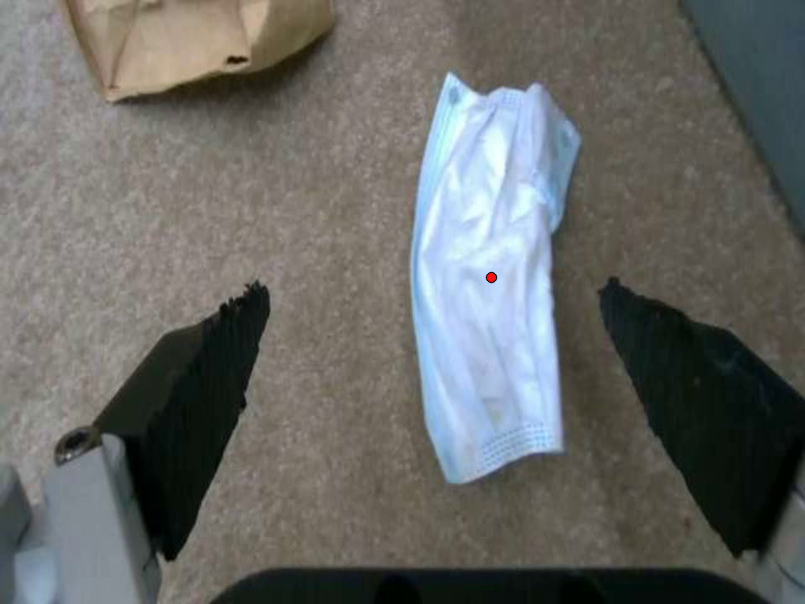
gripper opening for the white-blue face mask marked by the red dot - 6.3 centimeters
